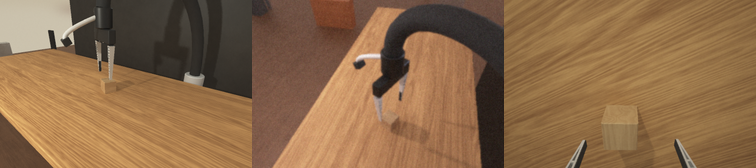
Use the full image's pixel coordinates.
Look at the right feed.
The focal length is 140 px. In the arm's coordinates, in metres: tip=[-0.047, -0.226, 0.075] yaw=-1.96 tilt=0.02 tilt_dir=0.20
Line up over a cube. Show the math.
Cube: pixel (620, 127)
Going straight down, the gripper lands at: (630, 133)
Error right in the picture ≈ -0.014 m
Error up in the picture ≈ 0.010 m
Picture right, in the arm's axes = (cos(yaw), sin(yaw)) = (cos(-1.96), sin(-1.96)) = (-0.379, -0.925)
Picture up, in the arm's axes = (-sin(yaw), cos(yaw)) = (0.925, -0.379)
Move = error right * picture right + error up * picture up = -0.014 * (-0.379, -0.925) + 0.010 * (0.925, -0.379) = (0.015, 0.009) m
Goal = tip + move = (-0.047, -0.226) + (0.015, 0.009) = (-0.032, -0.217) m
Length of the move = sqrt(0.015^2 + 0.009^2) = 0.017 m
Lined up already (within 0.02 m)? 0.017 < 0.02, so yes
